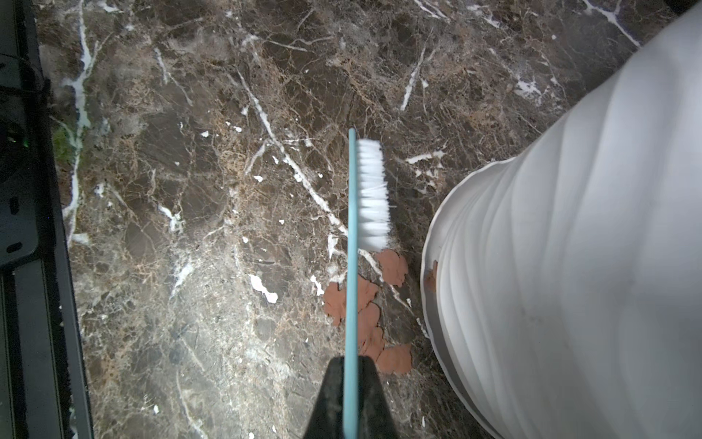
### Which object lies further away from the lens, the light-blue brush at (374, 193) or the surface at (428, 183)?
the surface at (428, 183)

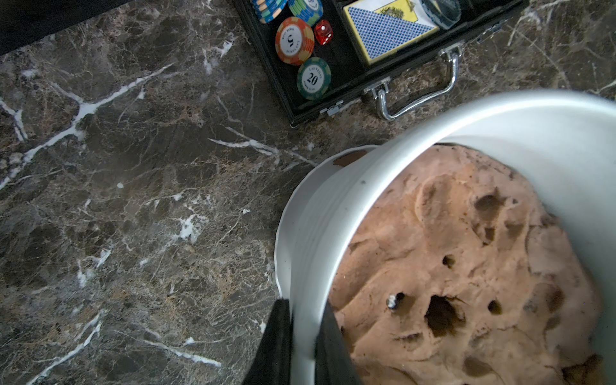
### Which object lies further away from the lens, the lumpy brown mound at (449, 266) or the surface at (119, 78)?
the surface at (119, 78)

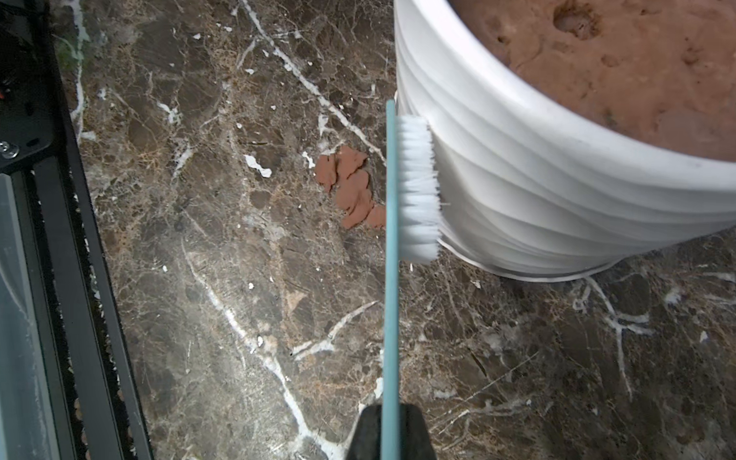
### Which object lies further away from the lens, the surface at (393, 361) or the surface at (24, 267)?
the surface at (24, 267)

